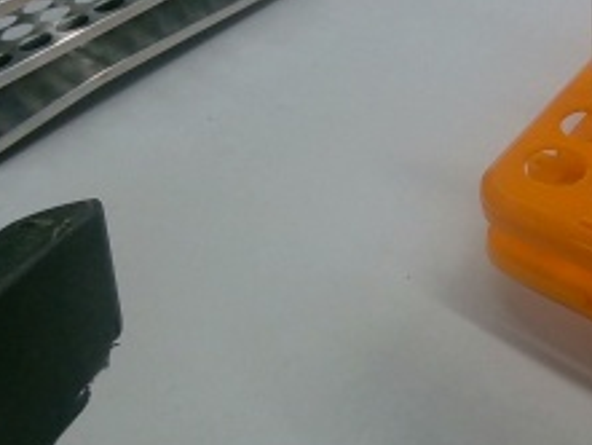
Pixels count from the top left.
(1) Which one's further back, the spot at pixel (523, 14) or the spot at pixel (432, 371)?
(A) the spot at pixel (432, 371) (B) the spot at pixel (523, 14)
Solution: (B)
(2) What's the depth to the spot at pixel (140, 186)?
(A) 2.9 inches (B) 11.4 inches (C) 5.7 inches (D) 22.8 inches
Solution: (B)
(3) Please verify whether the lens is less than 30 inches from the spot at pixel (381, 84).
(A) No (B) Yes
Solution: (B)
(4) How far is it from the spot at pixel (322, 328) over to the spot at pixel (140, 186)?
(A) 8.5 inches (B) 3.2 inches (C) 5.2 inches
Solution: (C)
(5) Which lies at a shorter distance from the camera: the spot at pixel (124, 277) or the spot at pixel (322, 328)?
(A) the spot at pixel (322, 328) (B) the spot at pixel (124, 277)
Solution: (A)
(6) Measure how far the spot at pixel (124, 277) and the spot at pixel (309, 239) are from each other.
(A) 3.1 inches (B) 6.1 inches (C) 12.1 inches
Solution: (A)
